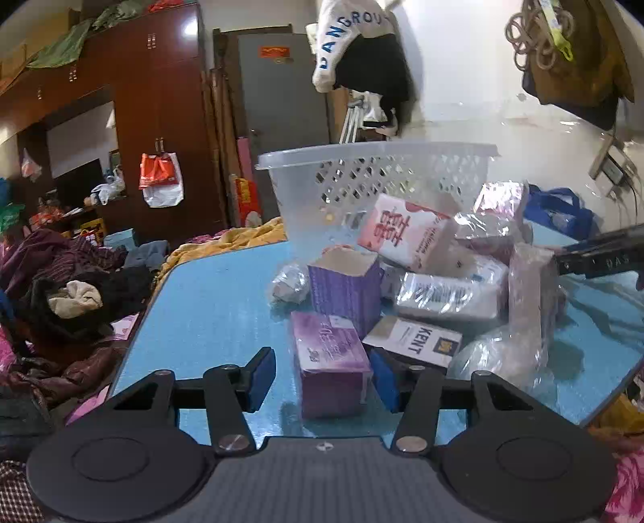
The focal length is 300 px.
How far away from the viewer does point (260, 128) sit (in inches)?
93.08

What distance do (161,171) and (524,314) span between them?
2.420 meters

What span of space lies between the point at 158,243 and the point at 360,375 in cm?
148.2

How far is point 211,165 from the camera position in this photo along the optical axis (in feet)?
6.968

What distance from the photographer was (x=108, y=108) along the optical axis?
75.20 inches

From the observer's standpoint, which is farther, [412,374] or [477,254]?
[477,254]

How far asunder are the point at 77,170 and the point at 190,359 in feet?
9.897

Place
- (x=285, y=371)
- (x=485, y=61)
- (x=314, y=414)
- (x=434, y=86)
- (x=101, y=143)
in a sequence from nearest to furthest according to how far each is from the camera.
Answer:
(x=314, y=414) → (x=285, y=371) → (x=485, y=61) → (x=434, y=86) → (x=101, y=143)

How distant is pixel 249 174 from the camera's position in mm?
2510

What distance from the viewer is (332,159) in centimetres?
25.4

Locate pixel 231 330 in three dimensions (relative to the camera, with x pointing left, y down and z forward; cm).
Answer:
(7.5, 3.7, 23.9)

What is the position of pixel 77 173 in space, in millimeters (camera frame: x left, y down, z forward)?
(2292, -1048, 1955)

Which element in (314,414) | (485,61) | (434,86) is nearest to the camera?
(314,414)

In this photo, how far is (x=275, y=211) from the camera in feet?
8.825

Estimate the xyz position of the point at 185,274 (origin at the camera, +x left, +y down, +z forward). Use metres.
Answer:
(0.176, -0.015, 0.361)

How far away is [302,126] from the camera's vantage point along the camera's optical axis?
8.086 feet

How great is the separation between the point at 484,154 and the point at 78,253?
1486mm

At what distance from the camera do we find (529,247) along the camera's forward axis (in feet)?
0.506

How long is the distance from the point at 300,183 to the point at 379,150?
8.1cm

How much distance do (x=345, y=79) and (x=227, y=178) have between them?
1591mm

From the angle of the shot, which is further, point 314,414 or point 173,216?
point 173,216

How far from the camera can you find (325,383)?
129mm

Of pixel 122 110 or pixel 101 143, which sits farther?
pixel 101 143
